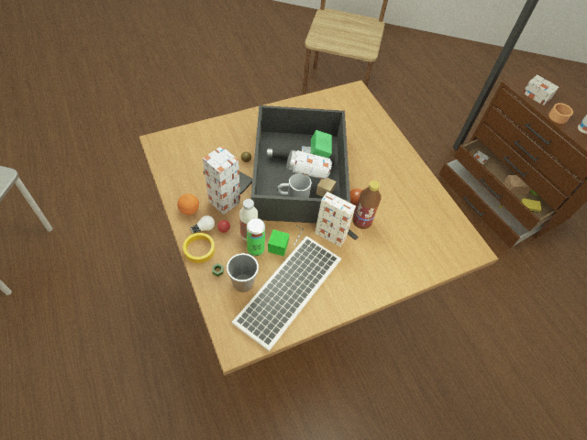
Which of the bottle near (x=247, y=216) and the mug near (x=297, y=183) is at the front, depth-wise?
The bottle
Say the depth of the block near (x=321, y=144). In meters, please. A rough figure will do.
1.5 m
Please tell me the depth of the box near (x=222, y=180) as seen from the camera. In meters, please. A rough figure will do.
1.4 m
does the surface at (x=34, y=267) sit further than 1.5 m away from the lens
Yes
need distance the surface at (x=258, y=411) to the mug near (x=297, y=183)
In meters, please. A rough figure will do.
1.1 m
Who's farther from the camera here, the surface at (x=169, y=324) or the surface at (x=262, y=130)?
The surface at (x=169, y=324)
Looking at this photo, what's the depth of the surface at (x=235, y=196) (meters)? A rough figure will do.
1.5 m
